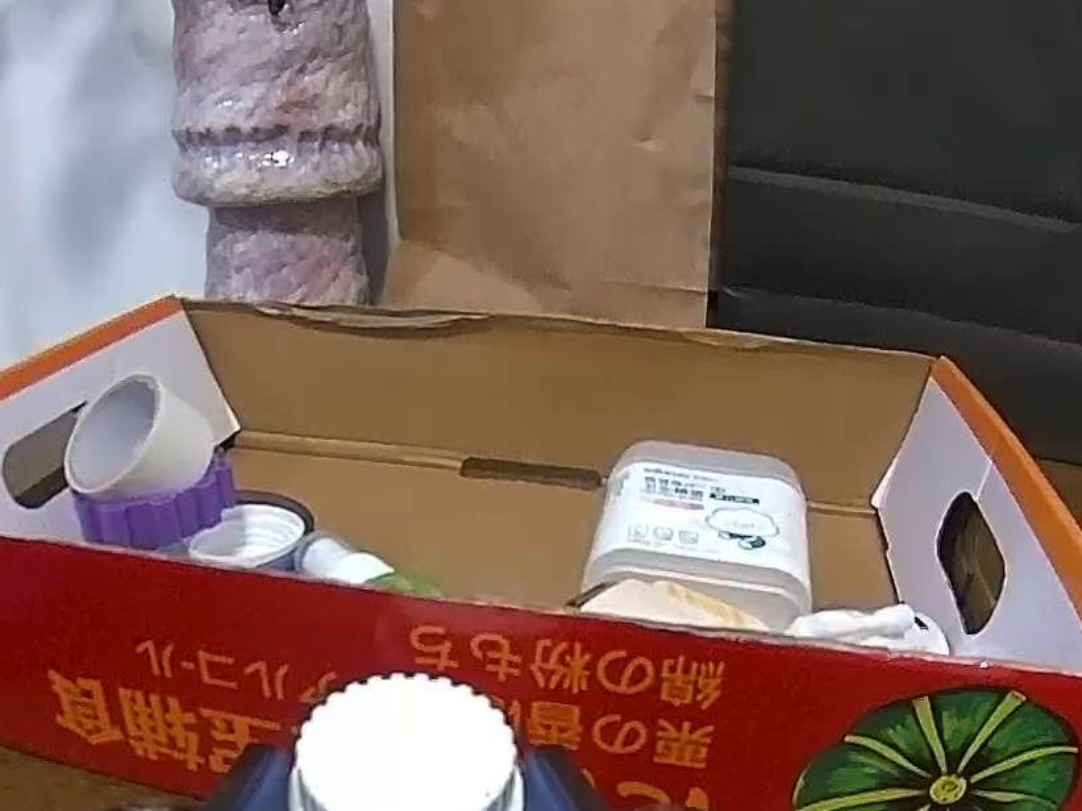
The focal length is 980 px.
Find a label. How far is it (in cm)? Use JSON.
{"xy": [702, 528], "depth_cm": 27.2}
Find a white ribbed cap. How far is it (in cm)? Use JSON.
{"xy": [403, 790], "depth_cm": 14.4}
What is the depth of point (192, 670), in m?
0.21
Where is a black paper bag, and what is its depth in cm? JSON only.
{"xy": [958, 113], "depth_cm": 41.0}
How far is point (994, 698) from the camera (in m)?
0.16
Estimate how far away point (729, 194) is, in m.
0.47
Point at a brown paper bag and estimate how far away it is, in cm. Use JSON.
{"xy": [557, 113], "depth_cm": 53.6}
